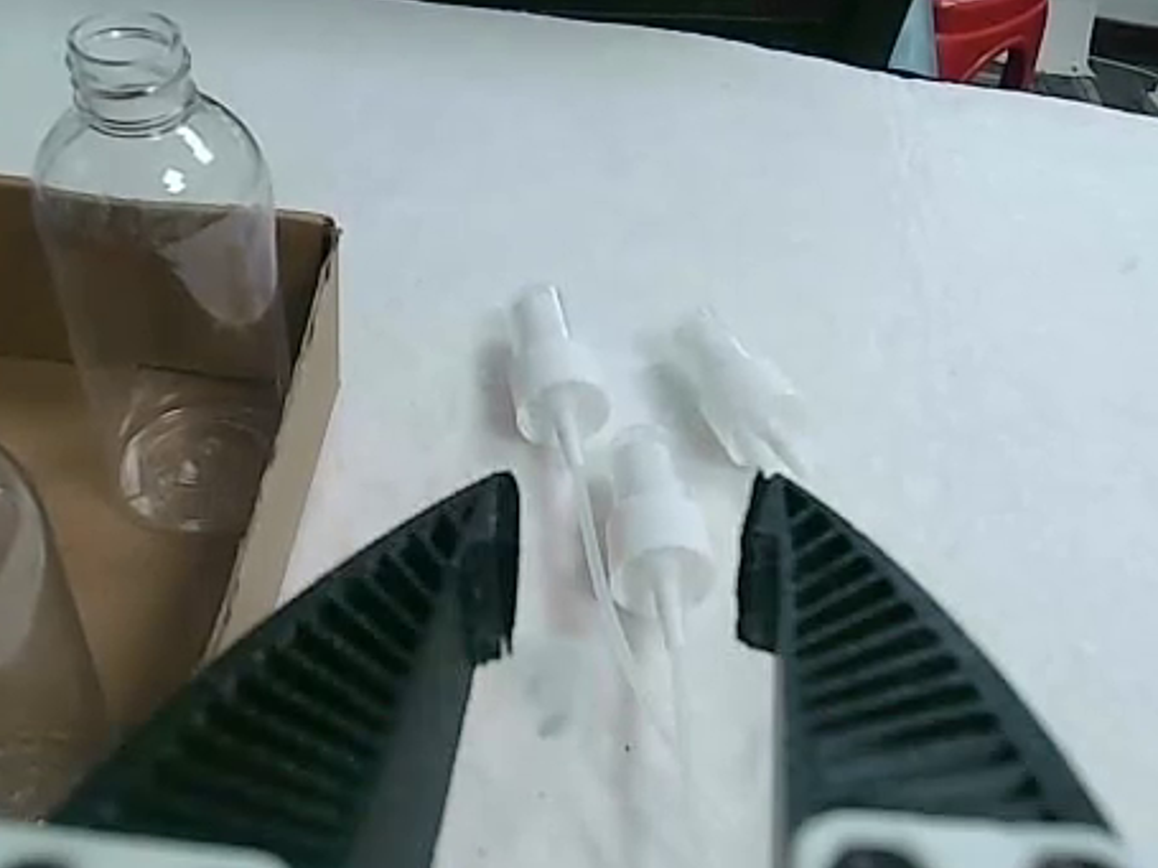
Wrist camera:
9 cm of clearance, enough for the bottle @ (153, 202)?
Yes.

Could you estimate how far the box @ (164, 596) is from the camera? (Unit: cm)
About 24.7 cm.

Using depth, how far is the bottle @ (153, 202) from the box @ (164, 596)? (Unit: cm)
About 9.3 cm.

